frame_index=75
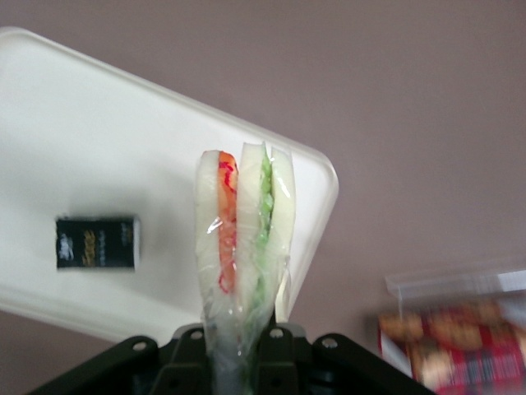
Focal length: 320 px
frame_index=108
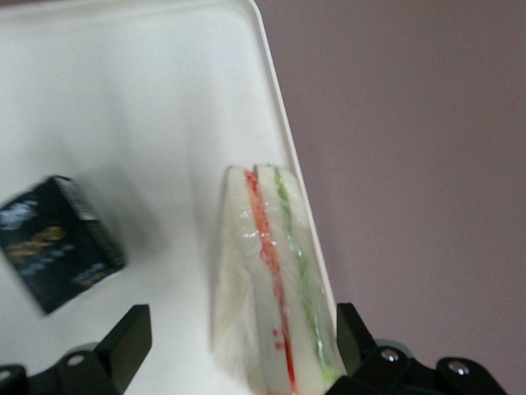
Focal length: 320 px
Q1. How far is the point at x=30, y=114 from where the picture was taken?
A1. 23.1 cm from the camera.

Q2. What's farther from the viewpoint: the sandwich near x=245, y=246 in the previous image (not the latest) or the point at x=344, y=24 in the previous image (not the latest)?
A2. It's the point at x=344, y=24 in the previous image (not the latest).

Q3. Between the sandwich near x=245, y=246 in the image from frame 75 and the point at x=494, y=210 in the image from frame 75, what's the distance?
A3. Around 42.1 cm.

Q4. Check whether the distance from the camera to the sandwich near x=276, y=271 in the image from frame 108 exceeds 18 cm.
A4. Yes.

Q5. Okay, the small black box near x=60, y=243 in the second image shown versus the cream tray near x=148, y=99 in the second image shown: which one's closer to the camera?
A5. Closer: the small black box

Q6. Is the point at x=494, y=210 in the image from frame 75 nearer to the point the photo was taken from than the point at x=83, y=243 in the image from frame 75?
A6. No.

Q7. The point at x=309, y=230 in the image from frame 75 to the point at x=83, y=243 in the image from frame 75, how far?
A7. About 24.0 cm, straight-line.

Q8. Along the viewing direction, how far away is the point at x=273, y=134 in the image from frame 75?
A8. Its depth is about 36.3 cm.

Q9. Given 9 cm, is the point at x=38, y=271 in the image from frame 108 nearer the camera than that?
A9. No.

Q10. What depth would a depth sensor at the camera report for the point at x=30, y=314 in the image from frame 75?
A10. 33.6 cm or so.

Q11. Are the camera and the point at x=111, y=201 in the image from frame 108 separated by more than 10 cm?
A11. Yes.

